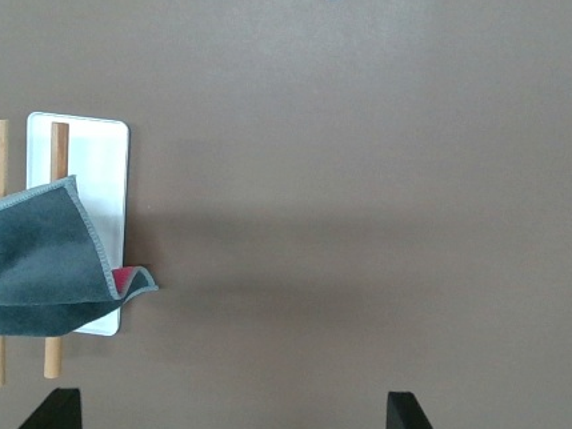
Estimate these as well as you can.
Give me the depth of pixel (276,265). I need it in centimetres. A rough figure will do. The camera is 57 centimetres from pixel (276,265).
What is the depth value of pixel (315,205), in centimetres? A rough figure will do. Close to 56 centimetres.
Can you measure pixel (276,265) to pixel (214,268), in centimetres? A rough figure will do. Around 7 centimetres.
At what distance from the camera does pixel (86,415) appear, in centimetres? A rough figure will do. Around 61 centimetres.
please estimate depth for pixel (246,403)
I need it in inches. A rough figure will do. It's about 24 inches away.
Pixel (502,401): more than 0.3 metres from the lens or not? yes
